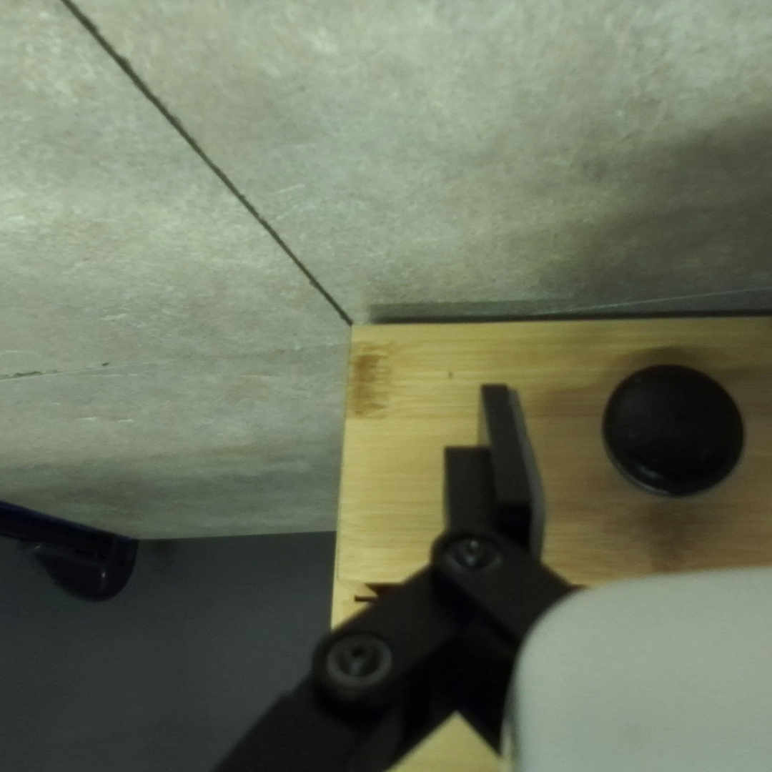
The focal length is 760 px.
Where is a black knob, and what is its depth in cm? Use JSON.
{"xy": [673, 429], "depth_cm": 19.0}
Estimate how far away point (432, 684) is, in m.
0.101
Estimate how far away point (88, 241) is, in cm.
19.0
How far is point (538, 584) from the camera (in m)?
0.099
